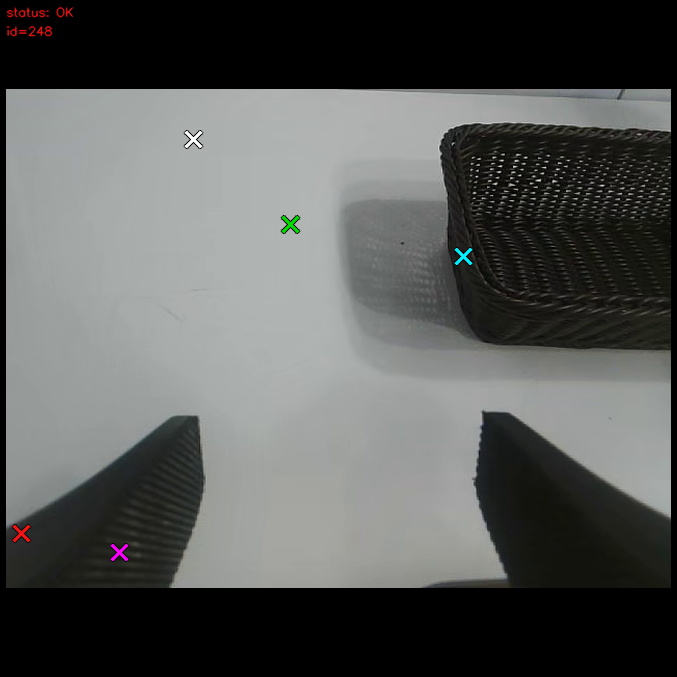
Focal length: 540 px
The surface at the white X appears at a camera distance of 57.2 centimetres.
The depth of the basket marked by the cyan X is 38.3 centimetres.
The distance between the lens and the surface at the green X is 50.8 centimetres.
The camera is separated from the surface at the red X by 7.2 centimetres.
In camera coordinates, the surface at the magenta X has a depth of 7.6 centimetres.
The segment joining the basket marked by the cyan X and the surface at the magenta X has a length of 33.8 centimetres.
